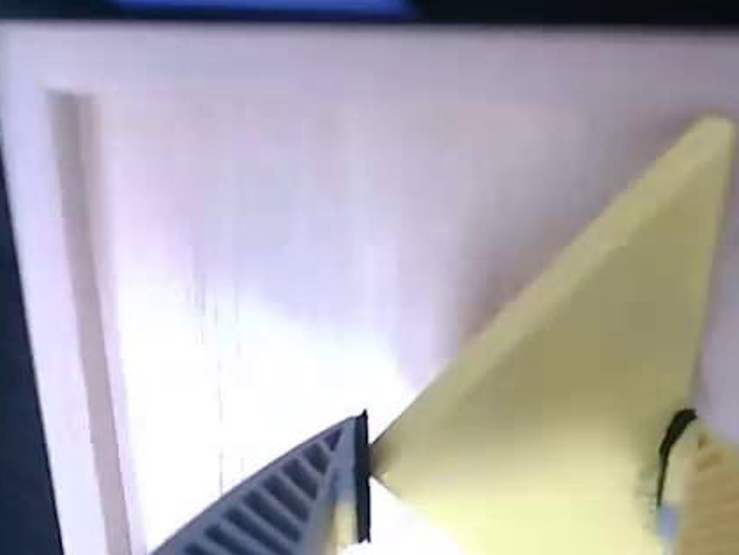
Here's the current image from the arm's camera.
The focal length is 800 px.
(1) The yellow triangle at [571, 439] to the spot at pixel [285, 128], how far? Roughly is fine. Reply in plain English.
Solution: The vector from the yellow triangle at [571, 439] to the spot at pixel [285, 128] has a length of 7 centimeters.
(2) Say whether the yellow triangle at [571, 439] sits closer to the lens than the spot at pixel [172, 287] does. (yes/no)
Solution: Yes.
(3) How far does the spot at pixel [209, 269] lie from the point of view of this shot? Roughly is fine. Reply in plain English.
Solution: The picture puts the spot at pixel [209, 269] at a depth of 14 centimeters.
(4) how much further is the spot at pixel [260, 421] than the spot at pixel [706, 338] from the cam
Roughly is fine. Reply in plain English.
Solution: Compared with the spot at pixel [706, 338], the spot at pixel [260, 421] is farther from the lens by 3 centimeters.
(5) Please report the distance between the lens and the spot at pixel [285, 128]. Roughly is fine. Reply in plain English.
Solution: As far as I can tell, the spot at pixel [285, 128] is 13 centimeters from the camera.
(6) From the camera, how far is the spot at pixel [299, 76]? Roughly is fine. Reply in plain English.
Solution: Measured from the camera, the spot at pixel [299, 76] is 13 centimeters away.
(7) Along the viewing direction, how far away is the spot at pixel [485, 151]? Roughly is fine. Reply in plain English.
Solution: The camera's distance to the spot at pixel [485, 151] comes out to 13 centimeters.
